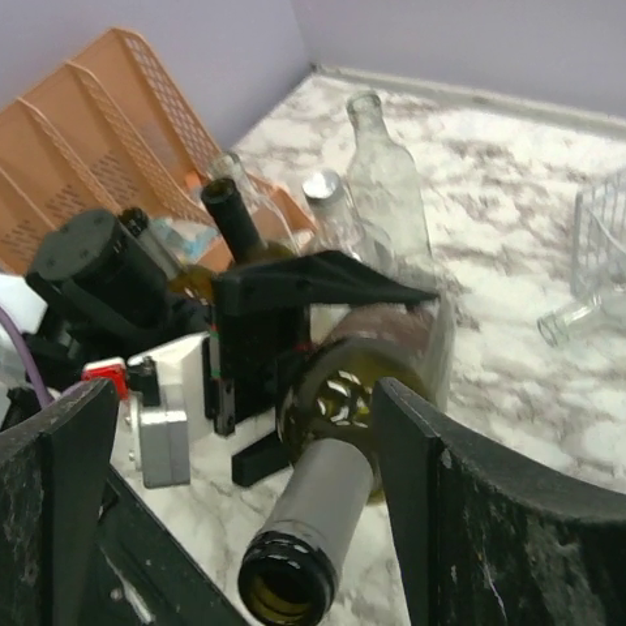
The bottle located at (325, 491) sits 6.9 cm from the gripper's fingertips.
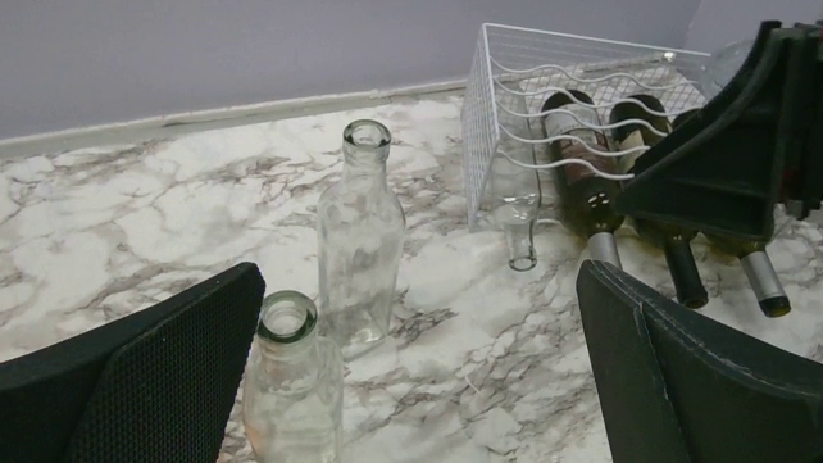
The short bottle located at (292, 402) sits 17.9 cm from the gripper's fingertips.
